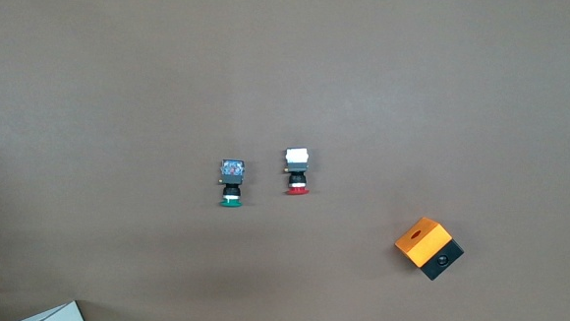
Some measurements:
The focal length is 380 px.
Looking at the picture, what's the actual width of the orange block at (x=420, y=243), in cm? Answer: ~7.2 cm.
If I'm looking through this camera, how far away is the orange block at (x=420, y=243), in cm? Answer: ~61.2 cm.
